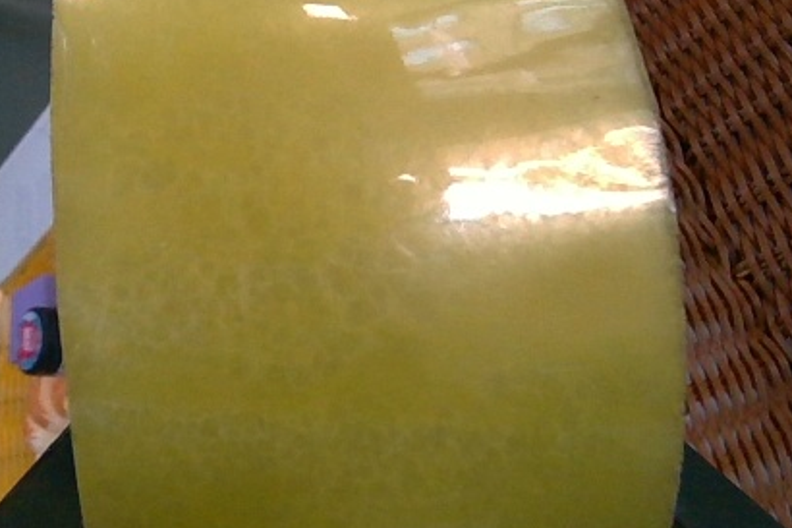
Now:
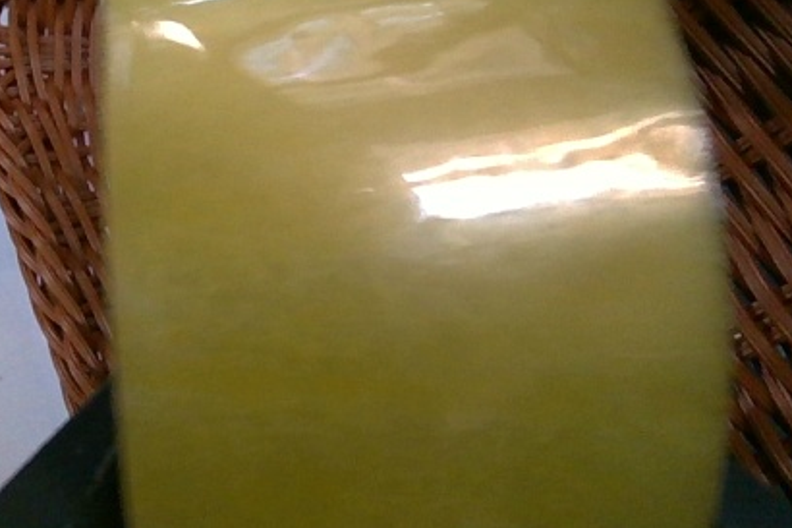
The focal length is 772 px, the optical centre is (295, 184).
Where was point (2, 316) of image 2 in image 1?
hidden
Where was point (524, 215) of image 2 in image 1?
moved
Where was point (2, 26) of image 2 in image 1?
out of view
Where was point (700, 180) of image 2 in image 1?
moved
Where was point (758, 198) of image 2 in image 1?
out of view
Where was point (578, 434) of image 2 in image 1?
moved
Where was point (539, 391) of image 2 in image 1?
moved
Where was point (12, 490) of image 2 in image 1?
on the gripper
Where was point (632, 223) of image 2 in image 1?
moved
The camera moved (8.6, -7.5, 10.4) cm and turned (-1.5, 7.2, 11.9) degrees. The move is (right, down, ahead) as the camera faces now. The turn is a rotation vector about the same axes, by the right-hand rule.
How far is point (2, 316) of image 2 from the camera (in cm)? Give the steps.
Same point in image 1: hidden, so can't triangulate
Depth by eye: about 35.0 cm
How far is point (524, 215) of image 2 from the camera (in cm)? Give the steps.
Same point in image 1: it moved, so can't triangulate
Depth by eye: about 6.4 cm
